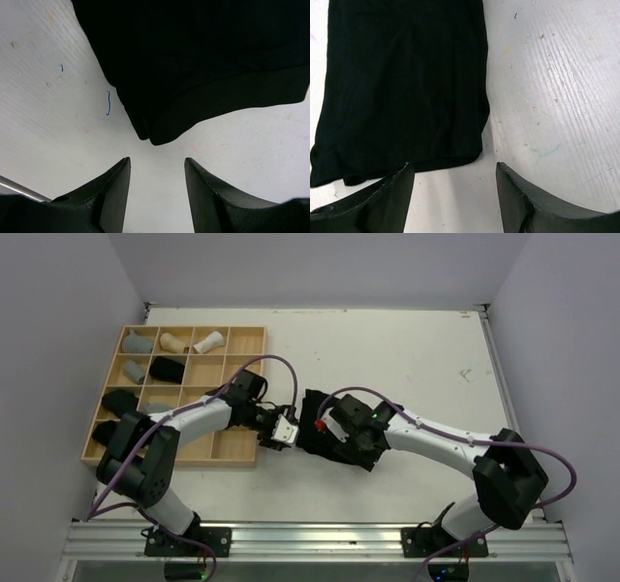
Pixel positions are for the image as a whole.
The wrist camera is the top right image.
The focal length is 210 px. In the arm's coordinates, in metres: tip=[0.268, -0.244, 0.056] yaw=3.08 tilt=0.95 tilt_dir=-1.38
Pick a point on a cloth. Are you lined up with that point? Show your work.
Cloth: at (399, 86)
Where the gripper would land if lowered straight down: (473, 162)
Error right in the picture ≈ -0.071 m
Error up in the picture ≈ 0.071 m
Picture right, in the arm's axes = (cos(yaw), sin(yaw)) = (cos(3.08), sin(3.08)) = (-0.998, 0.062)
Picture up, in the arm's axes = (-sin(yaw), cos(yaw)) = (-0.062, -0.998)
Move = error right × picture right + error up × picture up = -0.071 × (-0.998, 0.062) + 0.071 × (-0.062, -0.998) = (0.066, -0.075) m
Target = tip + move = (0.268, -0.244) + (0.066, -0.075) = (0.334, -0.319) m
Distance to move = √(0.066² + (-0.075)²) = 0.100 m
Lined up (within 0.02 m)? 0.100 ≥ 0.02, so no
